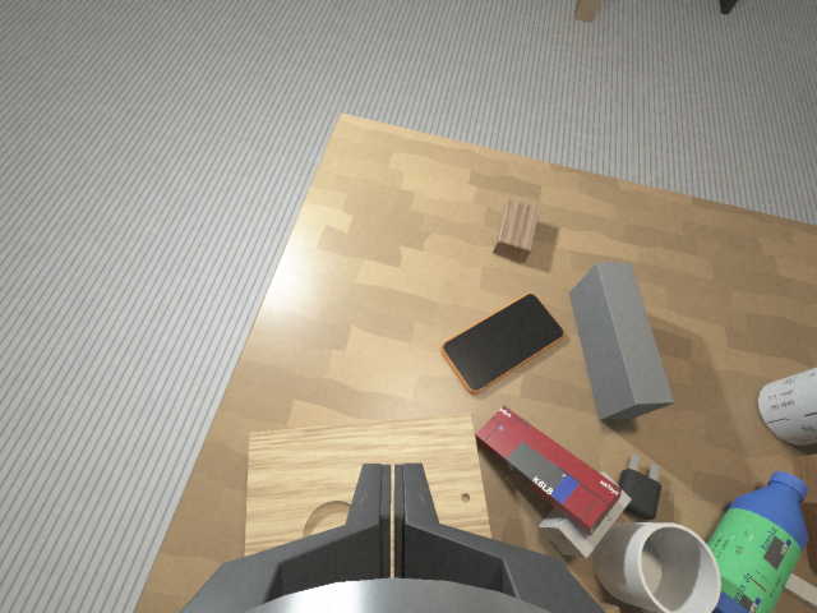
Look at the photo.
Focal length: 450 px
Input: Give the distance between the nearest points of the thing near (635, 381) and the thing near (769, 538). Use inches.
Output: Approx. 4.5 inches
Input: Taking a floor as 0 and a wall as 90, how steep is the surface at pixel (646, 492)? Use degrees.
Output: Approx. 0 deg
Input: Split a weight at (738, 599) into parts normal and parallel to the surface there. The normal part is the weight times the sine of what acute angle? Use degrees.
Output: Approx. 73 deg
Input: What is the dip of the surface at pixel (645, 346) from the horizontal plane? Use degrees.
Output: Approx. 0 deg
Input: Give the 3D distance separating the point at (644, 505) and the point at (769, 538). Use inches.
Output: Approx. 4.0 inches
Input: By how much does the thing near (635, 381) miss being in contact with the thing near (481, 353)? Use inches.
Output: Approx. 0.8 inches
